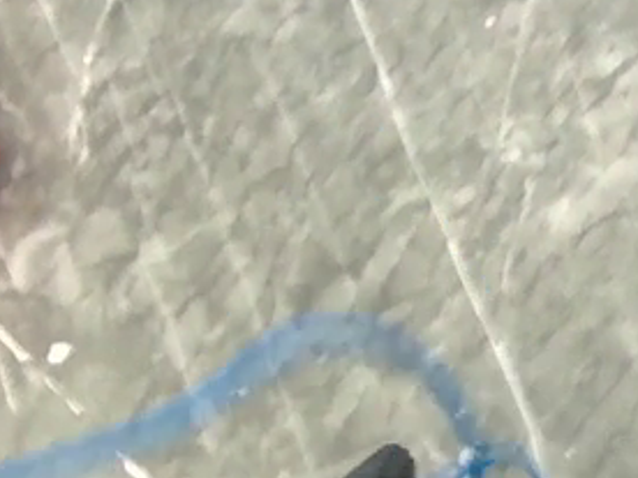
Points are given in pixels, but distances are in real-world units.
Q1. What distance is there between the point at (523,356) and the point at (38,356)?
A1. The distance is about 6.5 in.

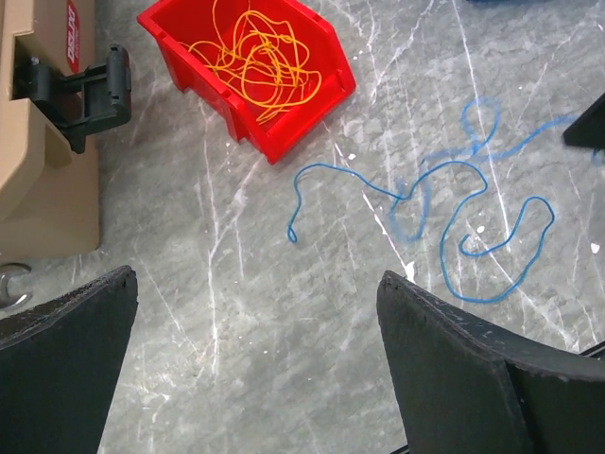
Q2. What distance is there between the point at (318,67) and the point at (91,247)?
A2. The distance is about 11.2 in.

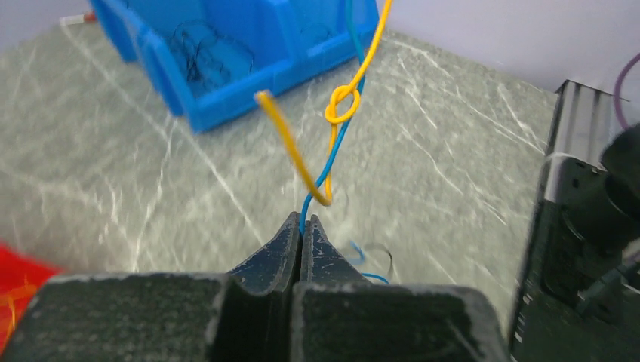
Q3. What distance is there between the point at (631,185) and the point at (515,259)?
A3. The distance is about 4.5 in.

